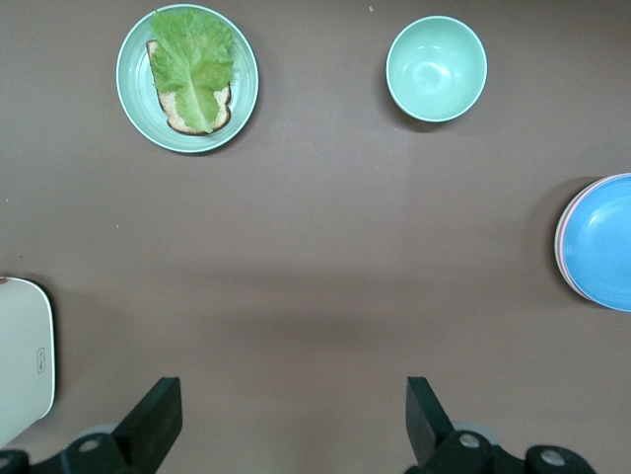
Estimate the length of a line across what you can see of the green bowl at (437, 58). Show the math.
Physical size ≈ 13.7 cm
Opposite edges: (385, 69), (486, 69)
Size in pixels = 486 - 385 = 101 px
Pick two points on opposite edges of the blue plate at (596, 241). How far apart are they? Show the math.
Physical size ≈ 17.1 cm
Opposite edges: (596, 187), (596, 301)
Size in pixels = 301 - 187 = 114 px
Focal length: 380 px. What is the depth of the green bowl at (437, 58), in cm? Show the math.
Depth = focal length * physical size / size in pixels = 380 * 13.7 / 101 = 51.5 cm
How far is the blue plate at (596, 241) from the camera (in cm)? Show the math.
Depth = focal length * physical size / size in pixels = 380 * 17.1 / 114 = 57.0 cm
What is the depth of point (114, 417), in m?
0.62
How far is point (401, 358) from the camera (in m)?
0.61
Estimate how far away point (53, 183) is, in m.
0.58
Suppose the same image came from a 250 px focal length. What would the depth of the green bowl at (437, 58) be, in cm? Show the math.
Depth = focal length * physical size / size in pixels = 250 * 13.7 / 101 = 33.9 cm
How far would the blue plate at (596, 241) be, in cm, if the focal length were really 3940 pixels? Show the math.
Depth = focal length * physical size / size in pixels = 3940 * 17.1 / 114 = 591.0 cm
